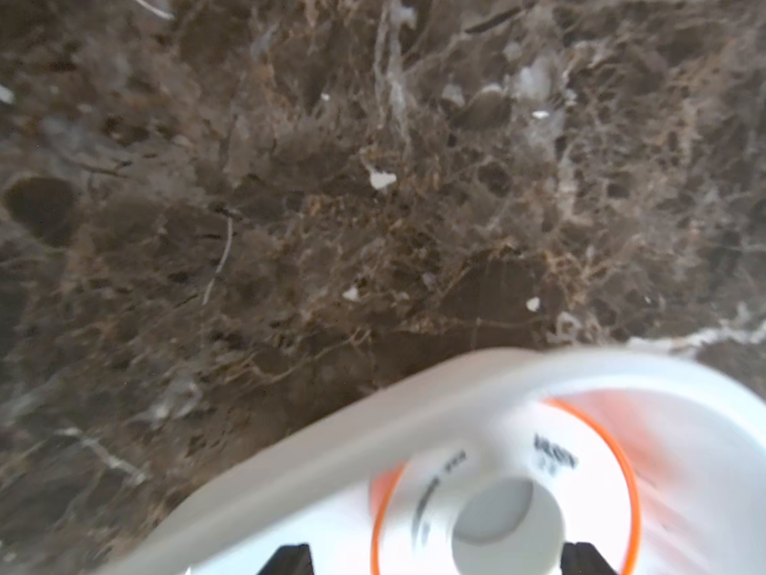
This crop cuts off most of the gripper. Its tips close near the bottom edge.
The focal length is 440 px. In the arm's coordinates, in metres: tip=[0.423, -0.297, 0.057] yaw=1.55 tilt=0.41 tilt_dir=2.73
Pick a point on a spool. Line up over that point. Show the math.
Spool: pixel (479, 510)
Going straight down, the gripper lands at: (425, 529)
Error right in the picture ≈ 0.015 m
Error up in the picture ≈ -0.001 m
Picture right, in the arm's axes = (cos(yaw), sin(yaw)) = (cos(1.55), sin(1.55)) = (0.021, 1.000)
Picture up, in the arm's axes = (-sin(yaw), cos(yaw)) = (-1.000, 0.021)
Move = error right × picture right + error up × picture up = 0.015 × (0.021, 1.000) + (-0.001) × (-1.000, 0.021) = (0.001, 0.015) m
Goal = tip + move = (0.423, -0.297) + (0.001, 0.015) = (0.424, -0.282) m
Distance to move = √(0.001² + 0.015²) = 0.015 m
Lined up to begin with (within 0.02 m)? 0.015 < 0.02, so yes
